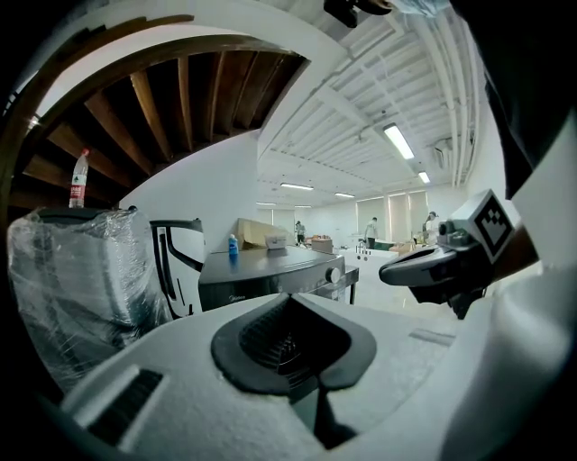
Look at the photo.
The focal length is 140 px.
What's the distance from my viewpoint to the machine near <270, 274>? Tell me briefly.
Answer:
The machine near <270, 274> is at a depth of 41.4 centimetres.
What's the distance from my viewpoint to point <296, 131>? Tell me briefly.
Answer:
Point <296, 131> is at a depth of 202.9 centimetres.
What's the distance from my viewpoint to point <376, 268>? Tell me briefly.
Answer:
Point <376, 268> is at a depth of 288.0 centimetres.
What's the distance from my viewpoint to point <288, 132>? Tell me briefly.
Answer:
Point <288, 132> is at a depth of 206.7 centimetres.
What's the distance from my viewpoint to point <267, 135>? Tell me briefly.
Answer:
Point <267, 135> is at a depth of 179.2 centimetres.
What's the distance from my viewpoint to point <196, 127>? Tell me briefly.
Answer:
Point <196, 127> is at a depth of 108.7 centimetres.
